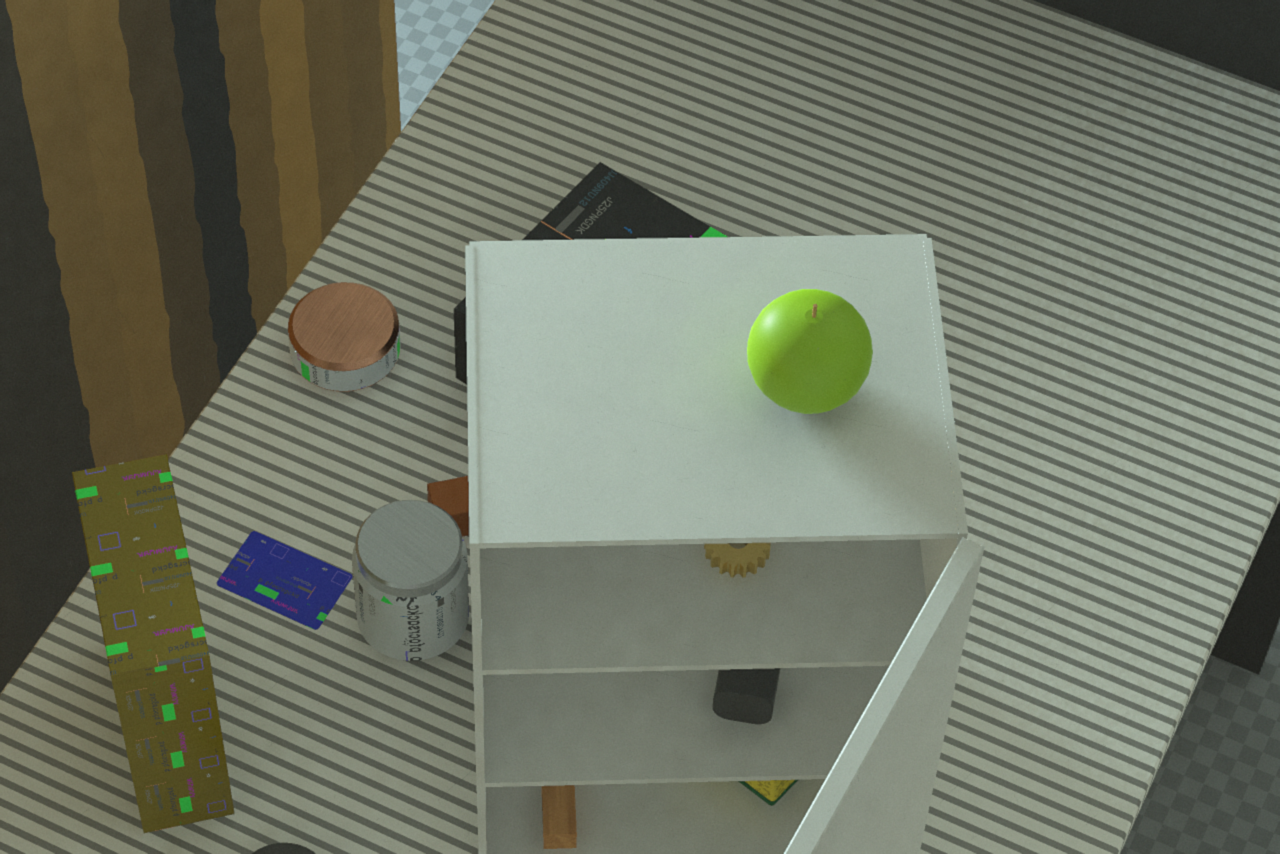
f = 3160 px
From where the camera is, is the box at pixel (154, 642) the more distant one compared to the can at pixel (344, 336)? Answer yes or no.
no
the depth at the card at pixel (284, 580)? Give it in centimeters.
231 cm
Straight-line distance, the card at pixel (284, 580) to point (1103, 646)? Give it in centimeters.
60 cm
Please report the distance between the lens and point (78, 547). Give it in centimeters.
290 cm
